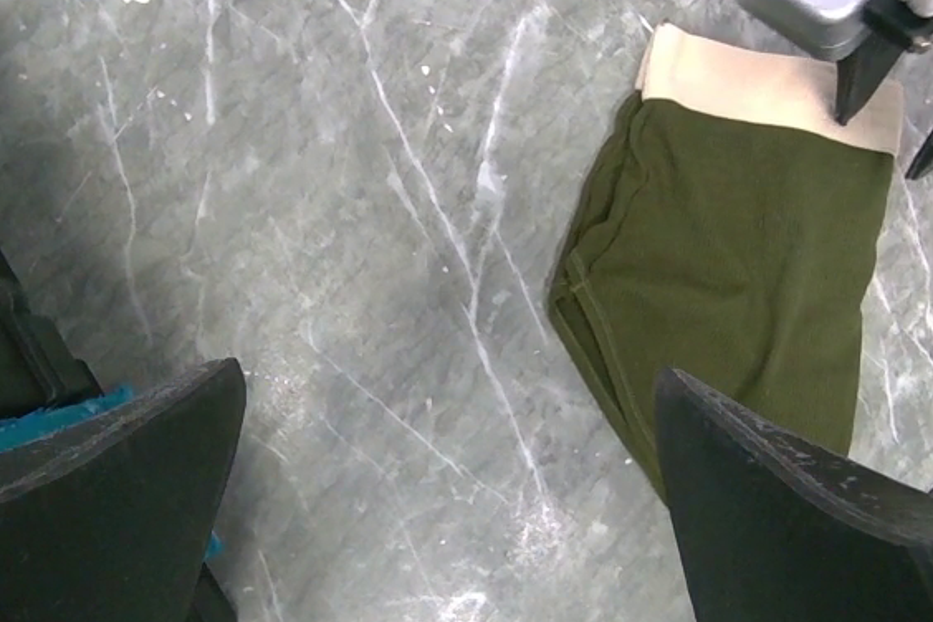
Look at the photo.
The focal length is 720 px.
how far the green fabric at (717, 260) from gripper fingers 230 mm
